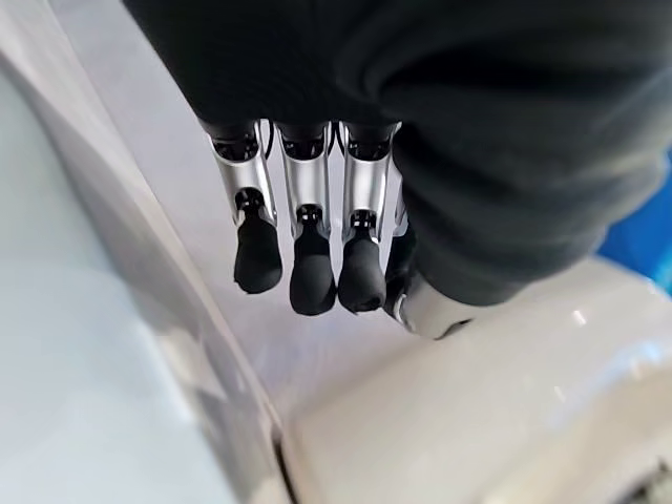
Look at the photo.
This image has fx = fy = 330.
Tell me the distance between the camera and the spot at (219, 433). Measure in inches.

Roughly 3.6 inches.

For the spot at (12, 92) and the spot at (370, 164), which is farther from the camera?

The spot at (370, 164) is the more distant one.

Can you tell how far the spot at (69, 88) is from the camera? Measure in inches.

That's 5.0 inches.

Roughly how far is the spot at (175, 408) from the spot at (219, 433) in the actual scene? Measure in inches.

Estimated: 0.8 inches.

